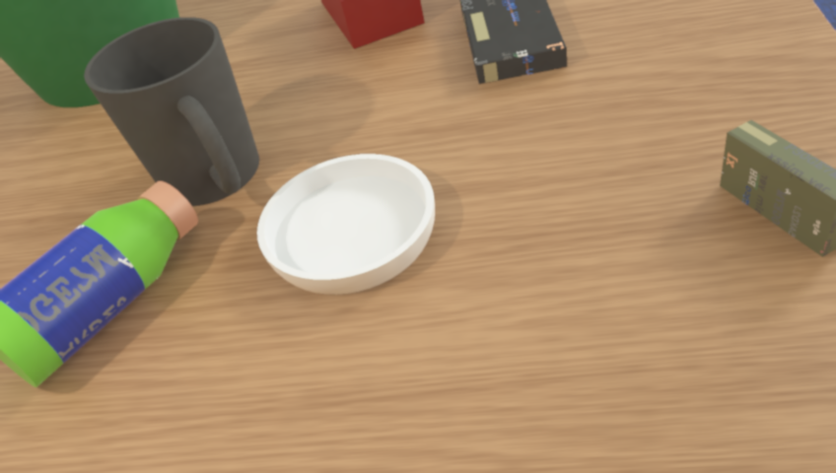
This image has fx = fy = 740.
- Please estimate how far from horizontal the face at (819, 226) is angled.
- 90 deg.
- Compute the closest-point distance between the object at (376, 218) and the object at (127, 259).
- 35 mm.
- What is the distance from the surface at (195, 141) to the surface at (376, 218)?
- 106 mm.
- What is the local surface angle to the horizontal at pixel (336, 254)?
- 0 deg.
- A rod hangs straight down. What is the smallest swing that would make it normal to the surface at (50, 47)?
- 80 deg.
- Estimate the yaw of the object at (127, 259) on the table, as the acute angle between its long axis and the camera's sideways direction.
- 55 deg.
